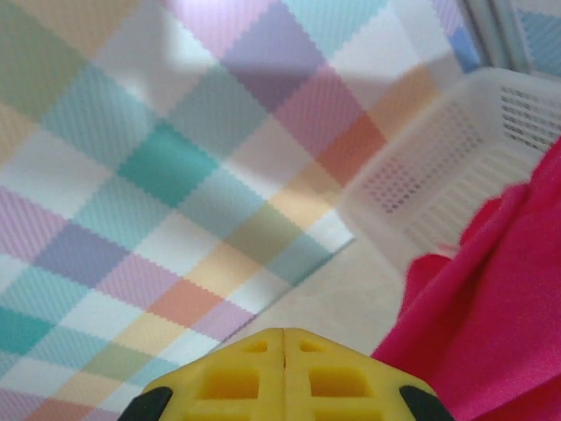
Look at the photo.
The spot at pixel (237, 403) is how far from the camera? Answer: Roughly 5.9 cm.
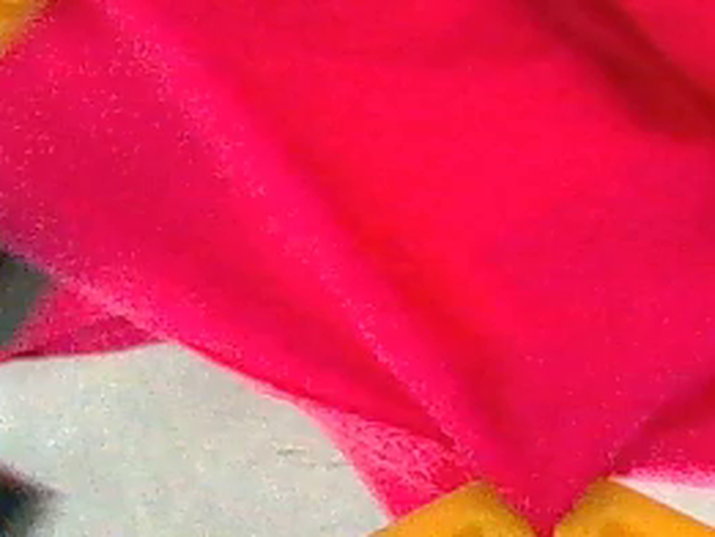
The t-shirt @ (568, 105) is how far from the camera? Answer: Roughly 19.3 cm.
